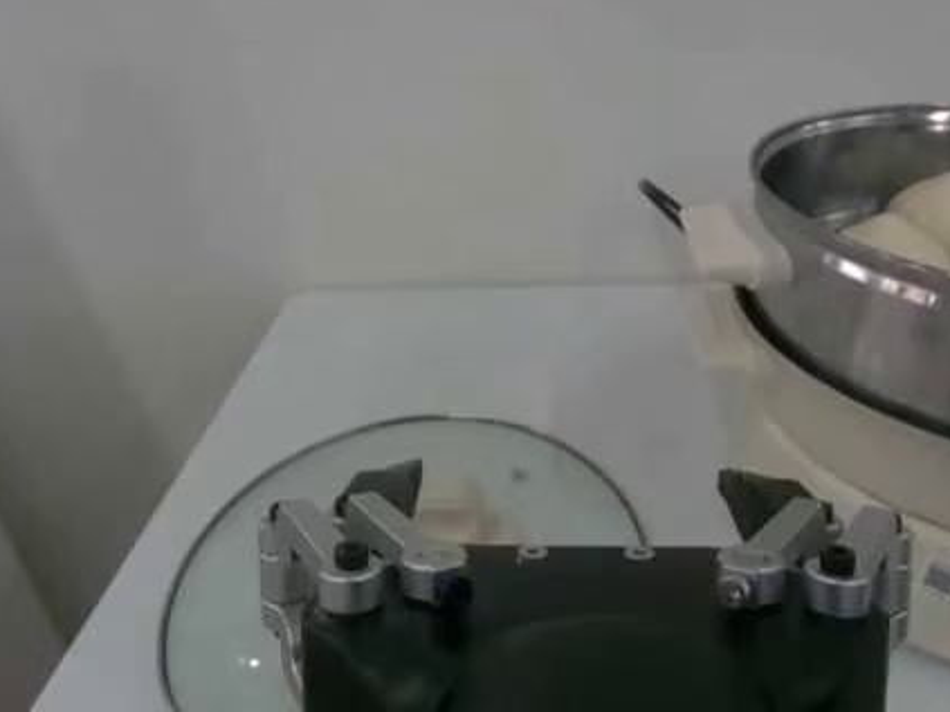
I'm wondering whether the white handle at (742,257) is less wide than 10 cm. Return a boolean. True
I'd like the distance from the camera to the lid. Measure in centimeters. 50.7 cm, roughly.
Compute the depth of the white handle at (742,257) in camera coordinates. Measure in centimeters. I'd say 38.7 cm.
